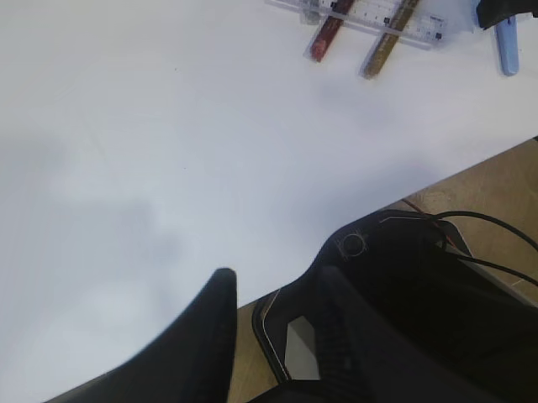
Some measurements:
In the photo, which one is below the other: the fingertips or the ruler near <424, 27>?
the fingertips
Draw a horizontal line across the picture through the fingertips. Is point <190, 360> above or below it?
below
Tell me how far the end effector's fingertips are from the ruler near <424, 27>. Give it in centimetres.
34.9 cm
